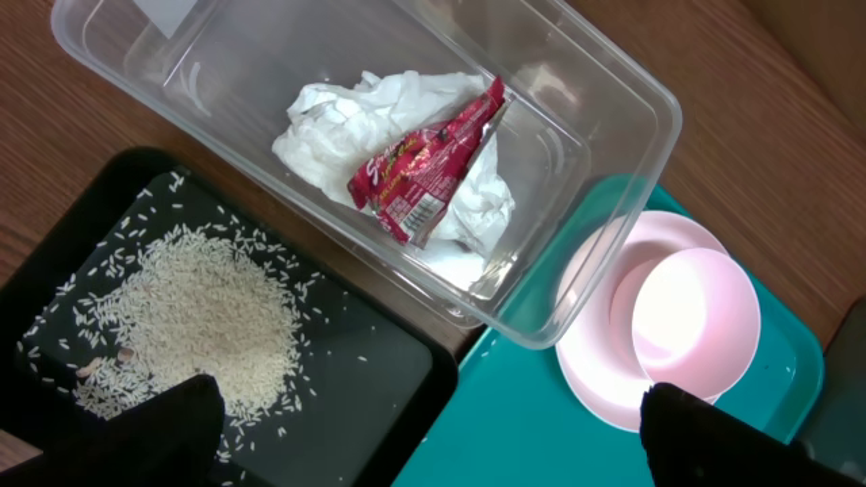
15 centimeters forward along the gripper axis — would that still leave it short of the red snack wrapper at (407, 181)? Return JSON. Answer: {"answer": true}
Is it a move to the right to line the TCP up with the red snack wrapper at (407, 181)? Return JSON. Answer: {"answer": false}
